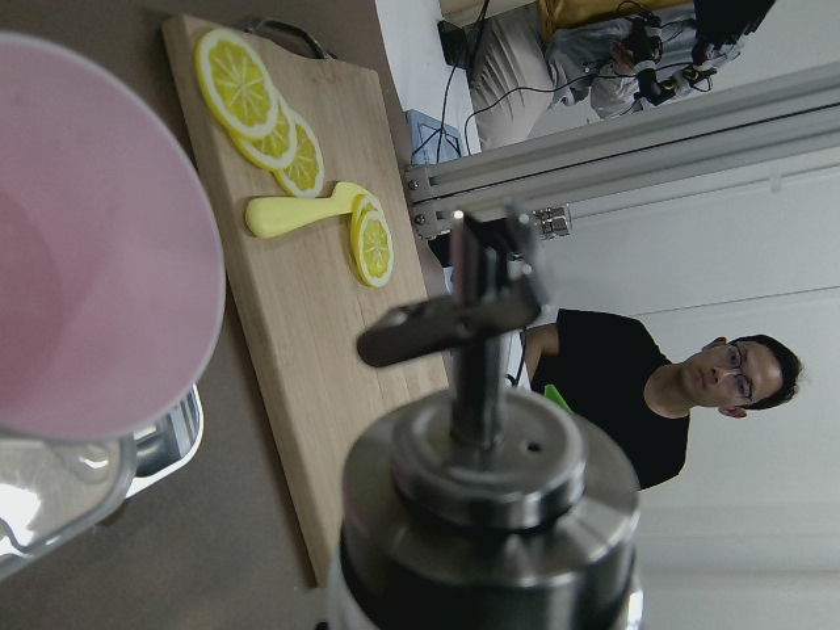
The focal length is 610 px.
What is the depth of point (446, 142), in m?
0.952
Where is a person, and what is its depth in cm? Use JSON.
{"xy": [684, 395], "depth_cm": 150.6}
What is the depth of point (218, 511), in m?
0.304
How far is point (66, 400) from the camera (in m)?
0.137
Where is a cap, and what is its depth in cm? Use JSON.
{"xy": [478, 474], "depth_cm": 16.8}
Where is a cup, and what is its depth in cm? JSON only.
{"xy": [80, 263], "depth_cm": 16.2}
